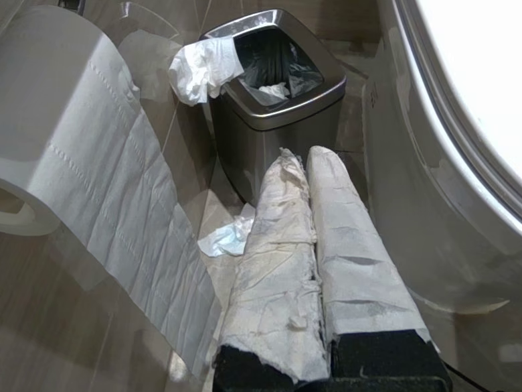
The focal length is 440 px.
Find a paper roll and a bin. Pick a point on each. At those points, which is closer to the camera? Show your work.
Paper roll: pixel (46, 132), depth ≈ 18.5 cm
Bin: pixel (264, 122), depth ≈ 60.4 cm
Depths: 18.5 < 60.4
Closer to the camera: paper roll
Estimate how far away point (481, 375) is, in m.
0.670
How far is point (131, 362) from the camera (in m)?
0.536
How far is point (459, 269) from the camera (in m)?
0.595
